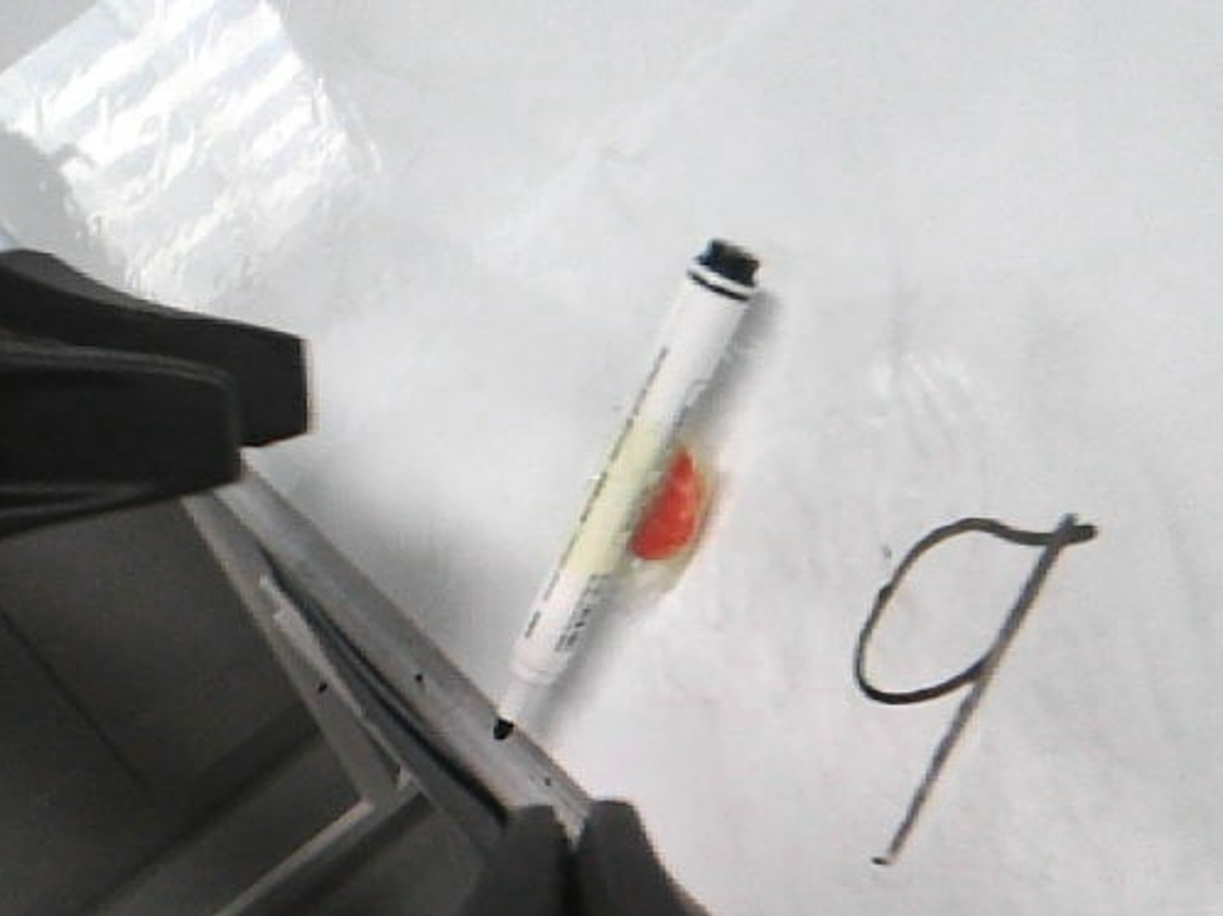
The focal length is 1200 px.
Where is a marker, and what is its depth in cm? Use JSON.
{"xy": [701, 325], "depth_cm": 26.3}
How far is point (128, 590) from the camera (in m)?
1.213
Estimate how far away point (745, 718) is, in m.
0.284
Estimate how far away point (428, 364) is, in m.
0.375
